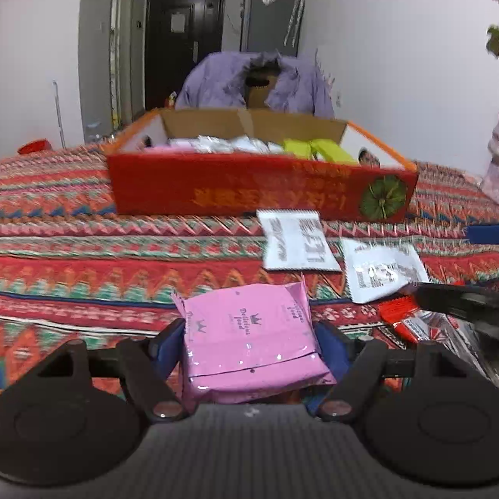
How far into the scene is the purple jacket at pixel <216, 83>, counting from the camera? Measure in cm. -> 94.1 cm.
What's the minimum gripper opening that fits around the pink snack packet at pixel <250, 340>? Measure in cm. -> 6.2 cm.
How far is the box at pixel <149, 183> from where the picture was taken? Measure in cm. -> 25.9 cm.
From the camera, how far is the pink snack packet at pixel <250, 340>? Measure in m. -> 0.131 m.
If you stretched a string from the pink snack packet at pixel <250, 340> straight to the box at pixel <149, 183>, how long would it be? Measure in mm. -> 194 mm.
